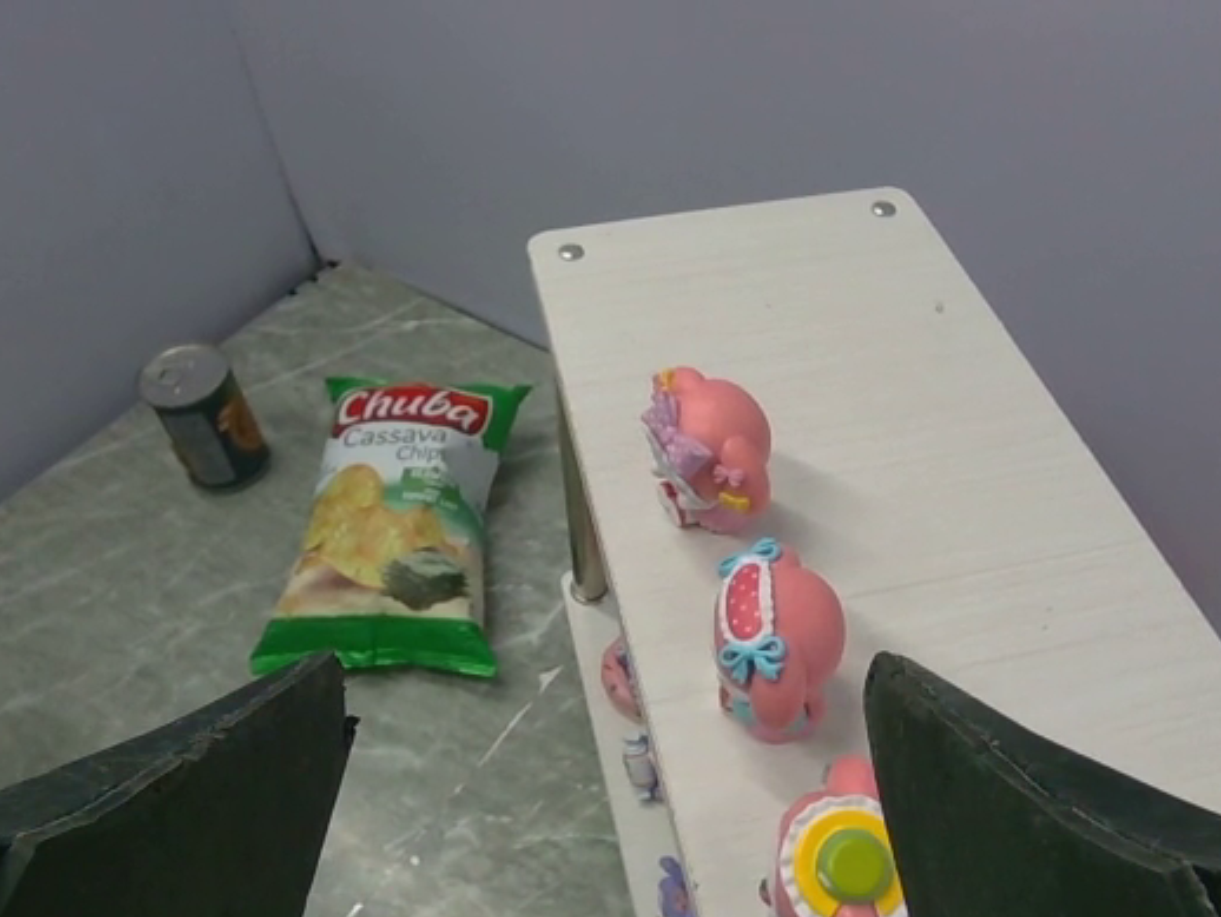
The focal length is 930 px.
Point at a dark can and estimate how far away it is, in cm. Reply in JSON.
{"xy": [187, 383], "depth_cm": 73.9}
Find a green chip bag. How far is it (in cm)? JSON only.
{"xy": [387, 576], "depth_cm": 67.1}
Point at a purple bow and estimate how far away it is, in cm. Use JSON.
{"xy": [684, 453], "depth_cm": 29.8}
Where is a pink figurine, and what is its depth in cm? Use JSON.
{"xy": [833, 894], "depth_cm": 21.3}
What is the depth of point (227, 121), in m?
0.865
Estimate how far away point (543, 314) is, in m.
0.418
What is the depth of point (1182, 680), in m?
0.307
